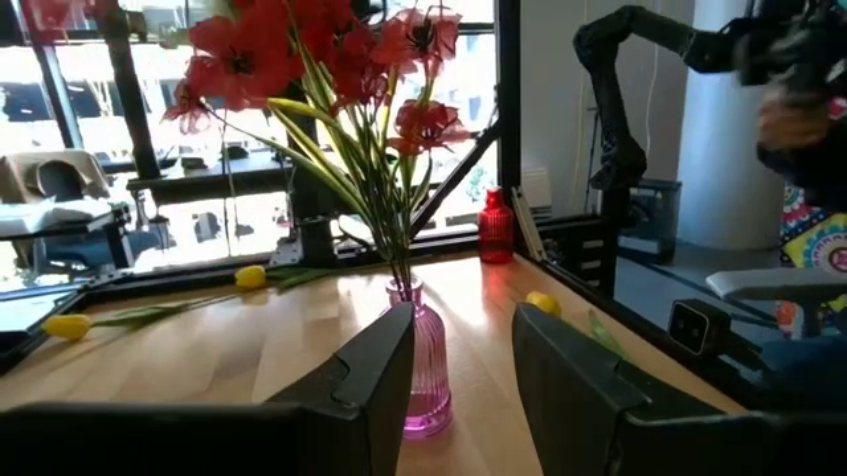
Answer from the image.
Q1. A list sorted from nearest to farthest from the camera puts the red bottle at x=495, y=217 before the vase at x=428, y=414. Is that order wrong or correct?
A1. wrong

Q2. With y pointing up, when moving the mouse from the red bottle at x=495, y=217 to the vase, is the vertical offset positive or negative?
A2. negative

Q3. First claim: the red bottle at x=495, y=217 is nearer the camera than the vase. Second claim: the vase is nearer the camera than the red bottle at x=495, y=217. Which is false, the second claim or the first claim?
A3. the first claim

